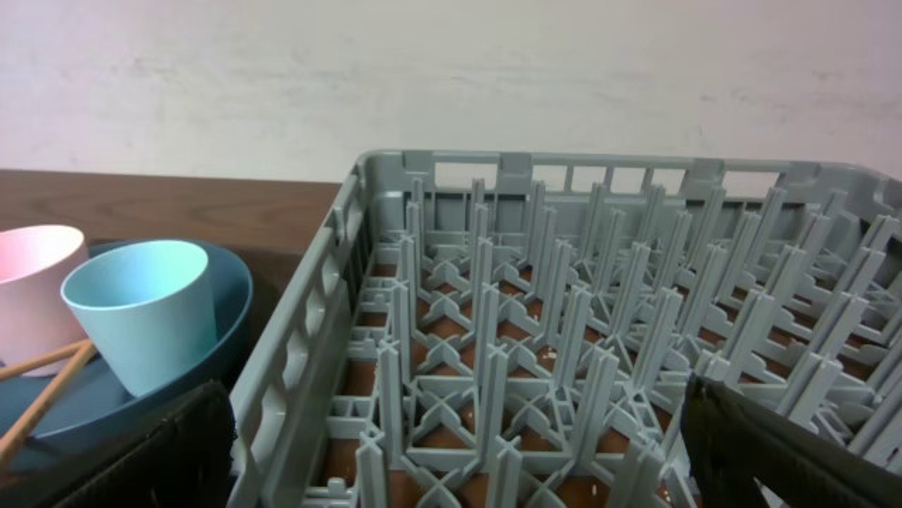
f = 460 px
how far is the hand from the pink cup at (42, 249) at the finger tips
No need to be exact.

35 cm

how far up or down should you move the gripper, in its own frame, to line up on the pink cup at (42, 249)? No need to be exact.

6 cm down

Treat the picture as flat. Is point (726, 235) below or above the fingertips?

above

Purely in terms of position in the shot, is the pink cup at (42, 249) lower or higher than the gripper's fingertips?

higher

